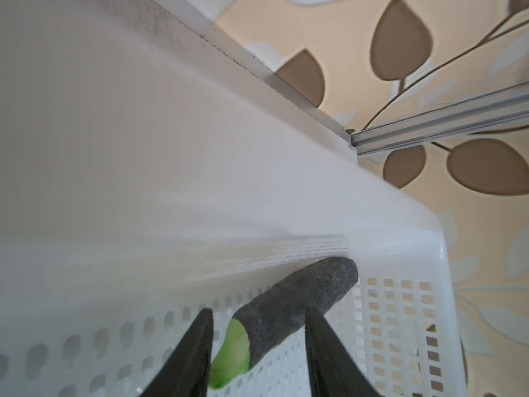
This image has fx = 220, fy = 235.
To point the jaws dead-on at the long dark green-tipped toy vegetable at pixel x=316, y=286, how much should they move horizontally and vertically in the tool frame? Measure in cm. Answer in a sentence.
It's 4.4 centimeters right and 4.6 centimeters down in the gripper's frame.

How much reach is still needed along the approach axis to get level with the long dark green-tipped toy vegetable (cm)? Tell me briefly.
Roughly 5.7 centimeters ahead of the tips.

